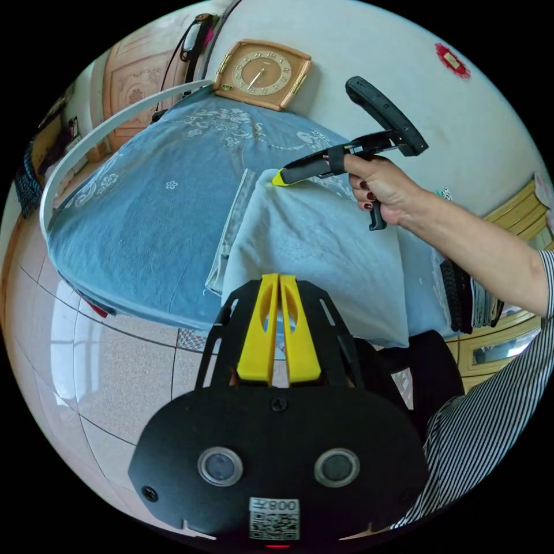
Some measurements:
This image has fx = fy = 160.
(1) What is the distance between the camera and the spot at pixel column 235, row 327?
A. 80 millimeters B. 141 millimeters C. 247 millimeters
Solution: A
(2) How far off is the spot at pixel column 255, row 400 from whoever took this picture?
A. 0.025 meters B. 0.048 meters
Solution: B
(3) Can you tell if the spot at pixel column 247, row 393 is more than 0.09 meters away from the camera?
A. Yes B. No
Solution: B
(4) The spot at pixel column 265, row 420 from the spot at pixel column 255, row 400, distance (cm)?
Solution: 0.8 centimeters.
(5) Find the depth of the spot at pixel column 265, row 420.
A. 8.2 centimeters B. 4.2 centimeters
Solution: B
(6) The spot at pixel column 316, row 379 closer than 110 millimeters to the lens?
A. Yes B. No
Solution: A
